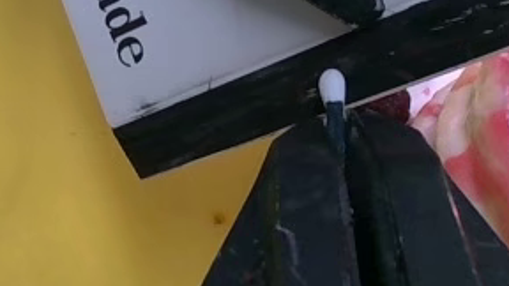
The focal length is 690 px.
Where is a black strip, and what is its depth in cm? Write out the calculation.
Position in the image: (387, 57)
Endpoints: (343, 35), (367, 96)
Span in the image = √((367 - 343)² + (96 - 35)²) = 66 px
Physical span ≈ 1.1 cm
Distance from the camera = focal length · physical span / span in the image = 690 · 1.1 / 66 = 11.5 cm
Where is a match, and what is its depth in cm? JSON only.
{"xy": [333, 87], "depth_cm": 11.2}
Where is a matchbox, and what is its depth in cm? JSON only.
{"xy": [158, 6], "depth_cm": 12.2}
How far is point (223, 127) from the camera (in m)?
0.12
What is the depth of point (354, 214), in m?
0.08
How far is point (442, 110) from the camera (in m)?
0.17
